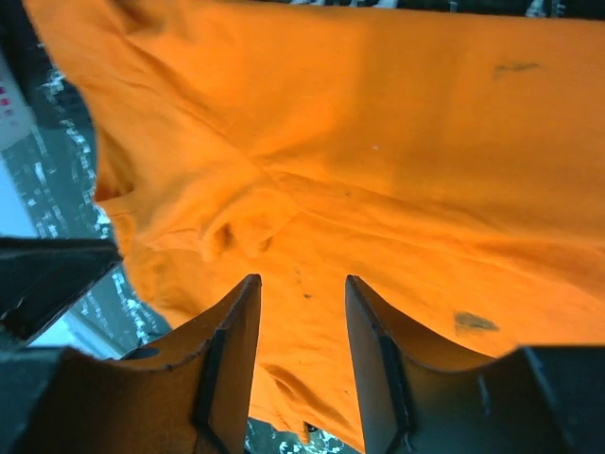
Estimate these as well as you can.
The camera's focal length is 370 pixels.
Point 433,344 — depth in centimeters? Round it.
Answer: approx. 8 cm
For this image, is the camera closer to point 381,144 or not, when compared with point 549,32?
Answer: no
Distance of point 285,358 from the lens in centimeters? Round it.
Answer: approx. 31 cm
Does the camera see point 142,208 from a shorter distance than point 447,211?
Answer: no
